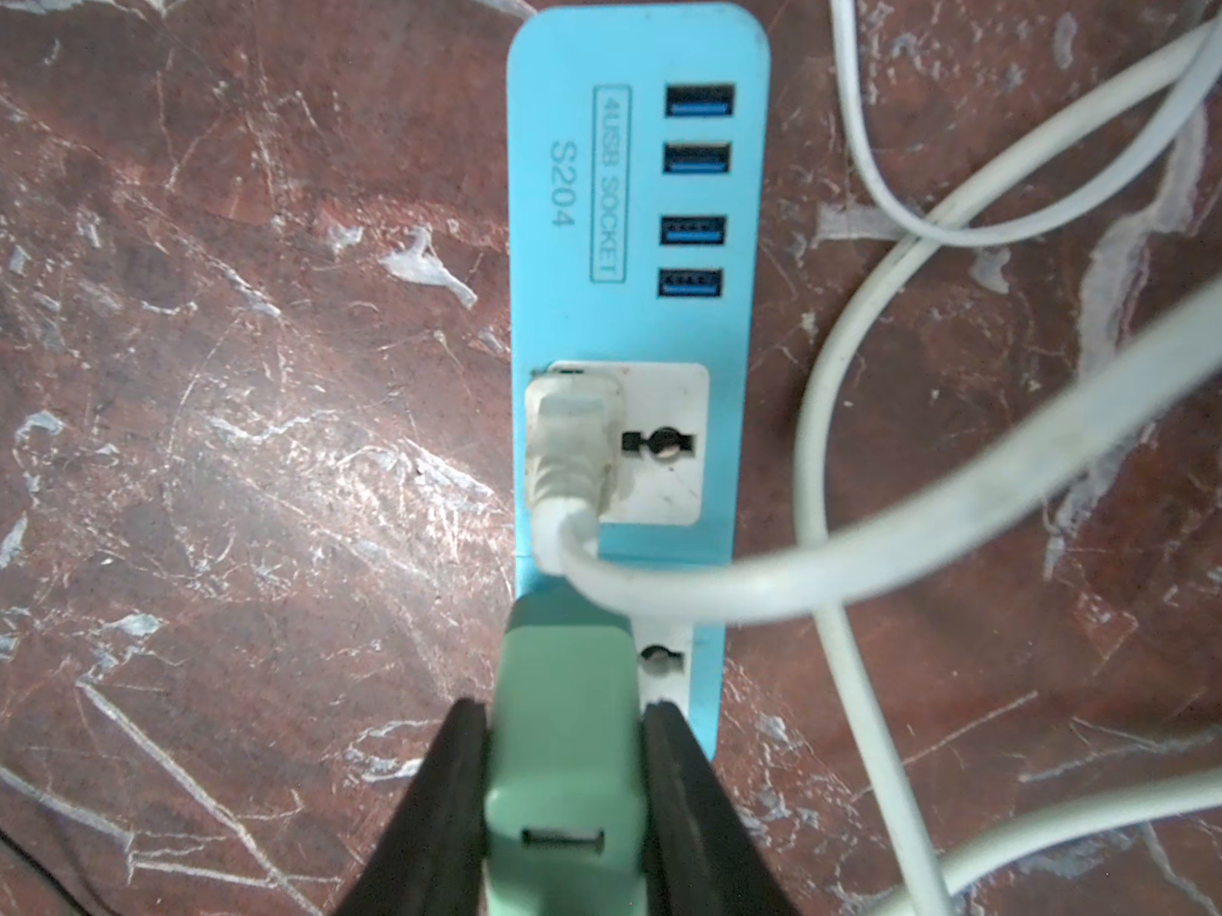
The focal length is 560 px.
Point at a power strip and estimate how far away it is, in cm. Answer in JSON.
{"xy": [555, 281], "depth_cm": 11.4}
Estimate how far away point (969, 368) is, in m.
0.141
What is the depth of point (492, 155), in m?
0.138
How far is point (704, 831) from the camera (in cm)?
6.3
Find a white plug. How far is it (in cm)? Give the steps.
Pixel: (569, 437)
Opposite edges: (526, 473), (612, 473)
Size in pixels = 612 - 526 = 86 px
Physical size ≈ 1.8 cm
Distance = focal length × physical size / size in pixels = 560 × 1.8 / 86 = 11.7 cm
